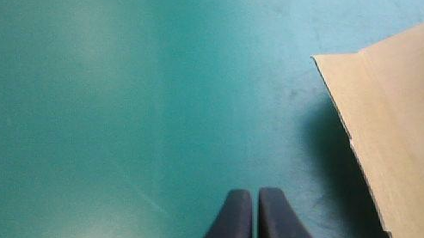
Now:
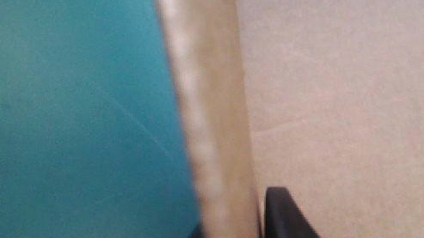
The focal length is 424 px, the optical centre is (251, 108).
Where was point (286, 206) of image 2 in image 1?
on the gripper
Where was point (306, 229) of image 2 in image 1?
on the gripper
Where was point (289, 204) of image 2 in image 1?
on the gripper
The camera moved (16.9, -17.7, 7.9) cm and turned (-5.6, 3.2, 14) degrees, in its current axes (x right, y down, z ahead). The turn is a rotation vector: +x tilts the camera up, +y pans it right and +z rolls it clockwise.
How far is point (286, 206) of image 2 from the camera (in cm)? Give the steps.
Same point in image 1: it moves with the camera, so can't triangulate
Depth ≈ 10.3 cm
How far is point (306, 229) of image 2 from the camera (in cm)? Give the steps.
Same point in image 1: it moves with the camera, so can't triangulate
Depth ≈ 9.2 cm
